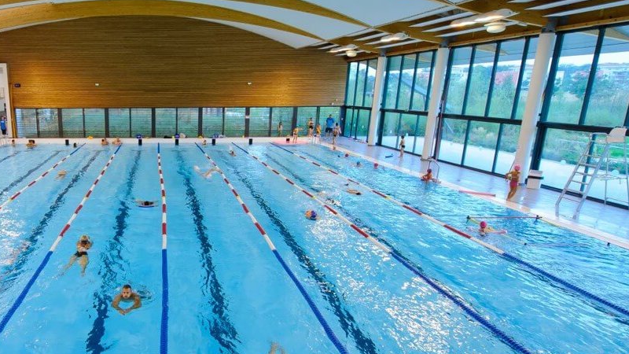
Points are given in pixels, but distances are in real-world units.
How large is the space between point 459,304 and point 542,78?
28.1ft

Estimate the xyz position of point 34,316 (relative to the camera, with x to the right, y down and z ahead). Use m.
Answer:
(-3.35, 1.67, 4.36)

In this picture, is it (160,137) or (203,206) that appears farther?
(160,137)

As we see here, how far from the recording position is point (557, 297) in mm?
5405

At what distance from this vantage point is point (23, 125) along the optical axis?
16700mm

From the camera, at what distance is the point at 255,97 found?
1993 centimetres

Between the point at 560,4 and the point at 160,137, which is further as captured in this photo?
the point at 160,137

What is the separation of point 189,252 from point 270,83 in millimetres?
15143

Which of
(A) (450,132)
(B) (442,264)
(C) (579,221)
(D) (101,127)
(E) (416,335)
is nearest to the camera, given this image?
(E) (416,335)

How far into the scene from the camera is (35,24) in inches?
610

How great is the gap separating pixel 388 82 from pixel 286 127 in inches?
251

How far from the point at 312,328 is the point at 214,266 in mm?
2135

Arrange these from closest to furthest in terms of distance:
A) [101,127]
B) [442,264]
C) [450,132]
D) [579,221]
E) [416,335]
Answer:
[416,335], [442,264], [579,221], [450,132], [101,127]

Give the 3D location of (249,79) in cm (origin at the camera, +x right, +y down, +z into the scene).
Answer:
(-343, -512, 1950)

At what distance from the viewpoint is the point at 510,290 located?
556cm

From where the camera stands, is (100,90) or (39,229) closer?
(39,229)

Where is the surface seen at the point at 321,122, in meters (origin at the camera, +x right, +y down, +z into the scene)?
(0.39, -3.37, 22.89)

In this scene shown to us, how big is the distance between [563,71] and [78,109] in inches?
764

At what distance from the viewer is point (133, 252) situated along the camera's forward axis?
6.14 m

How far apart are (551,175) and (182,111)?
16226 mm

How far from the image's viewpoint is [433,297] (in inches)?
206

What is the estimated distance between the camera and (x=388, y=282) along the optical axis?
560 cm

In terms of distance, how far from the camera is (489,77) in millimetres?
13211
